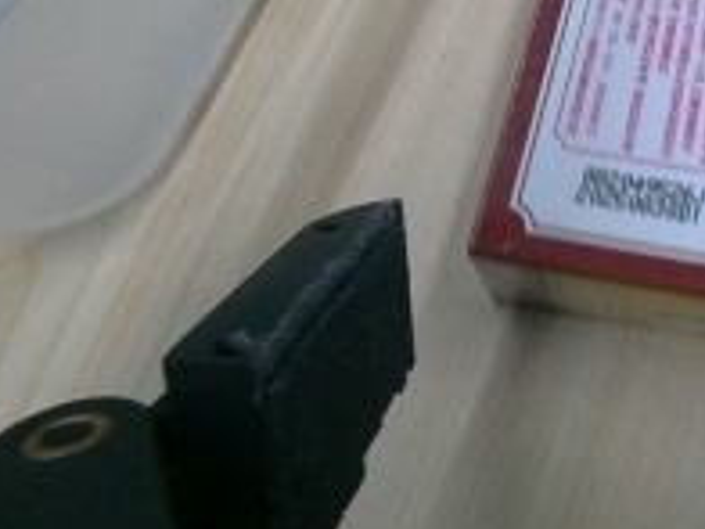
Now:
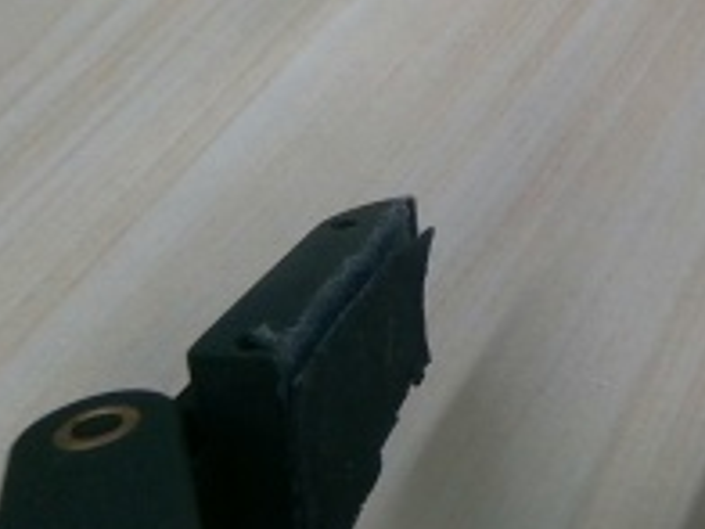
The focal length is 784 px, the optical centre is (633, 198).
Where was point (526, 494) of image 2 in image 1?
out of view
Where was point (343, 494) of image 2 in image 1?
on the gripper
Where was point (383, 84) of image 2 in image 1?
hidden
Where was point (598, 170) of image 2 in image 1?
[641, 470]
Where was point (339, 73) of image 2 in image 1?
hidden
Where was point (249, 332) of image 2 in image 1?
on the gripper
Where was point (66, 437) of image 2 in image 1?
on the gripper
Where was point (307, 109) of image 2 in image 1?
hidden
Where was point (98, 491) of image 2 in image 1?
on the gripper
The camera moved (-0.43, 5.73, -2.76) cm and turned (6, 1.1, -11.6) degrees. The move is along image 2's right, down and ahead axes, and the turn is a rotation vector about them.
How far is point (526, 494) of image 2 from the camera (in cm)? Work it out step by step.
Same point in image 1: out of view, so can't triangulate
Depth ≈ 11.3 cm
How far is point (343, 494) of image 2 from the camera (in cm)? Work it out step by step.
Same point in image 1: it moves with the camera, so can't triangulate
Depth ≈ 7.2 cm
